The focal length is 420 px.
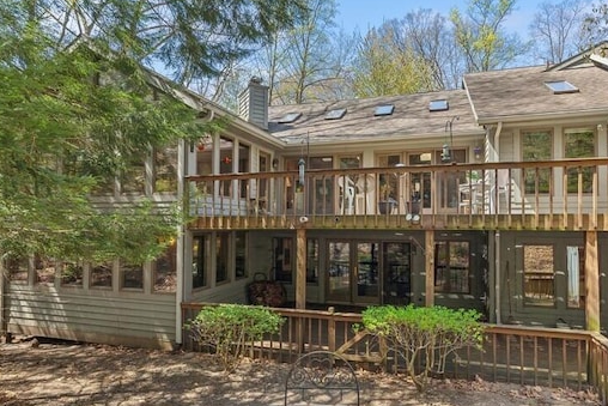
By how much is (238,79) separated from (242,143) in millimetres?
10313

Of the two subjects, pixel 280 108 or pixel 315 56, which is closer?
pixel 280 108

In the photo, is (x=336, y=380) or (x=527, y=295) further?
(x=527, y=295)

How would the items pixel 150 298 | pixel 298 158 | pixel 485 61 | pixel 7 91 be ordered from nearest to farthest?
pixel 7 91 < pixel 150 298 < pixel 298 158 < pixel 485 61

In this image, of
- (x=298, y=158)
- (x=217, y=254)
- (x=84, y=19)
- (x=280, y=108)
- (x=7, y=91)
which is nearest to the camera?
(x=7, y=91)

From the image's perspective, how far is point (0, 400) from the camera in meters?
6.07

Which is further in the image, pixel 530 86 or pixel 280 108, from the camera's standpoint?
pixel 280 108

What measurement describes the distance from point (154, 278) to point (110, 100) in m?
4.05

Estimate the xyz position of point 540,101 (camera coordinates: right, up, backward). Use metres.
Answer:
(5.30, 2.28, -9.06)

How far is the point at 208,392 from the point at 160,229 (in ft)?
8.70

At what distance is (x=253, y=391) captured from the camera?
19.9 ft

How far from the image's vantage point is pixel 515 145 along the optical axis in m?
8.96

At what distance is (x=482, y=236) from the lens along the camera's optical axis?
33.7 ft

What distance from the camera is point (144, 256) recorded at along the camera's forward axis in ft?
22.1

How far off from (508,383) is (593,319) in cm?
159

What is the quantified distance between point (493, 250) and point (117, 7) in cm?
837

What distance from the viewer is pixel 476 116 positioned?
8.82m

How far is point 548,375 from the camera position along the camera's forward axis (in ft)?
19.2

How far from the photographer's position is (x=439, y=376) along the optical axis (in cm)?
630

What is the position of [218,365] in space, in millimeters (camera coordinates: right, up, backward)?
(-1464, -2805, -7216)

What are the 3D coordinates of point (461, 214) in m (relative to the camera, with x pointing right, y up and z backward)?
(2.67, -0.20, -6.90)

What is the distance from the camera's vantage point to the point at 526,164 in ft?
21.3

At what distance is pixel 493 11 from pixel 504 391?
1911 centimetres
